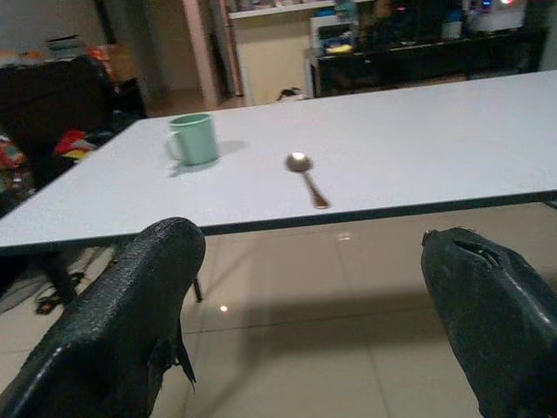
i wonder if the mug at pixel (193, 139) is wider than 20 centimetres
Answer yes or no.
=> No
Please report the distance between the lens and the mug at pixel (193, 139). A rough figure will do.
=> 58 centimetres
